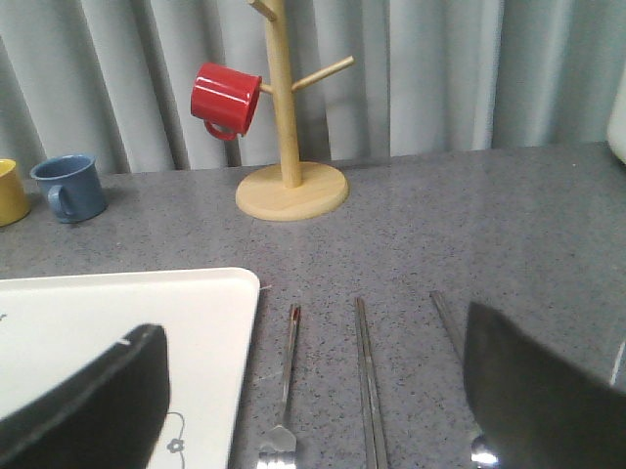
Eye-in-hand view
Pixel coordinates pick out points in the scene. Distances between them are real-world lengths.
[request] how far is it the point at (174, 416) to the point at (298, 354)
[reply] About 104 millimeters apart.
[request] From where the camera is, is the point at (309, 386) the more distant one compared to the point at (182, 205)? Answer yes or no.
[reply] No.
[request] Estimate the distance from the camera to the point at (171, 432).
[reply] 341 millimeters or so.
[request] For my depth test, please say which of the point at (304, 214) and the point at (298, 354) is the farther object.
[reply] That's the point at (304, 214).
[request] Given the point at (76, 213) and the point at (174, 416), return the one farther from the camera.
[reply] I think the point at (76, 213).
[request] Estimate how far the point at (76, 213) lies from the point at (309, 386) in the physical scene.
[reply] They're about 402 millimeters apart.
